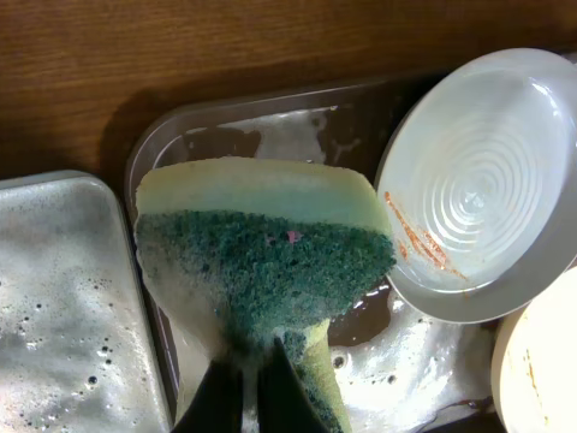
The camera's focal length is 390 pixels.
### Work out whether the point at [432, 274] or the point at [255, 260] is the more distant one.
The point at [432, 274] is the farther one.

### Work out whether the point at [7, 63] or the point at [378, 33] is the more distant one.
The point at [378, 33] is the farther one.

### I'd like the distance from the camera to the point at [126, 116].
Approximately 220 mm.

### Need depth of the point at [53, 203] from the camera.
Roughly 213 mm from the viewpoint.

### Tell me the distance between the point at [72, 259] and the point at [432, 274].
250 mm

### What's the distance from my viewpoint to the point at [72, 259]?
Approximately 222 mm.

